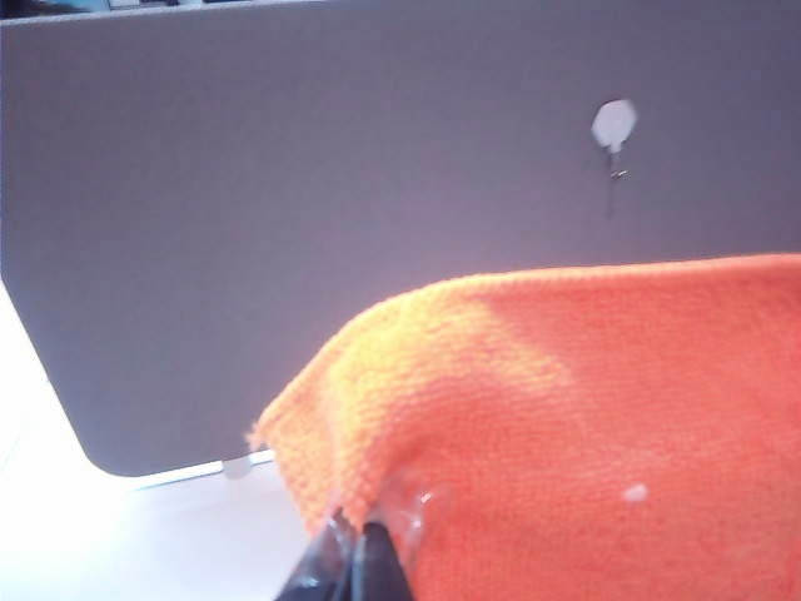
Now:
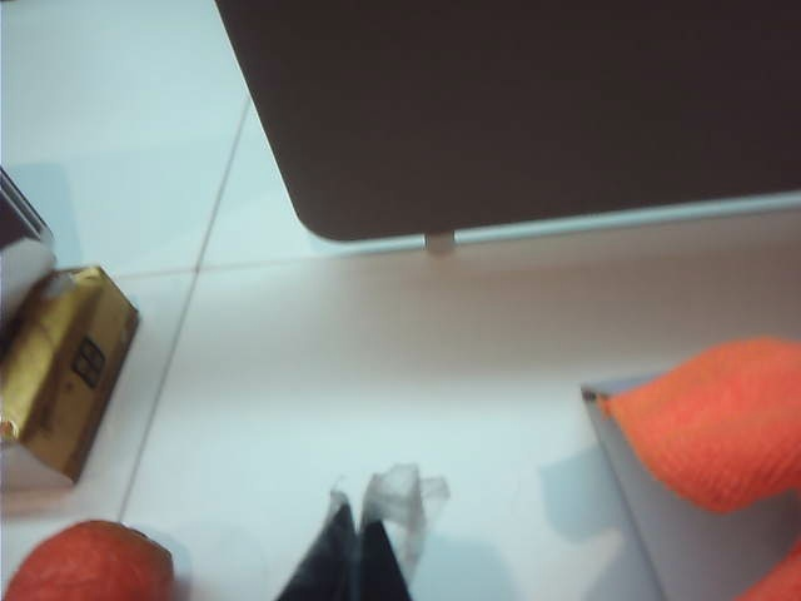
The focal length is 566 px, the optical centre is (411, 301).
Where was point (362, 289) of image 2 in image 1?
[155, 522]
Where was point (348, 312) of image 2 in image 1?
[137, 548]
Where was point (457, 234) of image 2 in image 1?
[252, 456]
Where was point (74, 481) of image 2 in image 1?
out of view
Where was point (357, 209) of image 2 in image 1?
[148, 442]
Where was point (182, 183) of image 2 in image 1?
out of view
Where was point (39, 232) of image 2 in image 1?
out of view
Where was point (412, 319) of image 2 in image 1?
[202, 547]
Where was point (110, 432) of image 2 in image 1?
out of view
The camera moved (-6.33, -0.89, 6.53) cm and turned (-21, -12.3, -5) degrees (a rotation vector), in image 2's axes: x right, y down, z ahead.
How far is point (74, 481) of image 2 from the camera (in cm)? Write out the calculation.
Match in image 1: out of view, so can't triangulate
Depth by eye ≈ 35.5 cm
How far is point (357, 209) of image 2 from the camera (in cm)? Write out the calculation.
Match in image 1: (148, 442)
Lens distortion: small
Corrected for the turn = (148, 442) rotated by (21, 12.3, 5) degrees = (287, 212)
Parallax in x = 287 - 357 = -70 px
Pixels from centre = 287 - 411 = -124 px
Depth = (focal length * move right - pixels from centre * move ahead) / parallax = (566 * (-6.33) - (-124) * 6.53) / (-70) = (-3582.78 - (-809.72)) / (-70) = -2773.06 / (-70) = 39.6 cm
